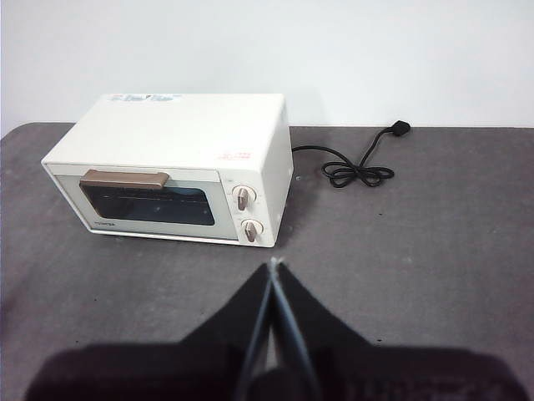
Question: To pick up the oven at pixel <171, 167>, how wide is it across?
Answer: 25.9 cm.

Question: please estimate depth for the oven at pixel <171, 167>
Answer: 54.3 cm.

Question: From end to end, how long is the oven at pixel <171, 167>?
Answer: 42.3 cm.

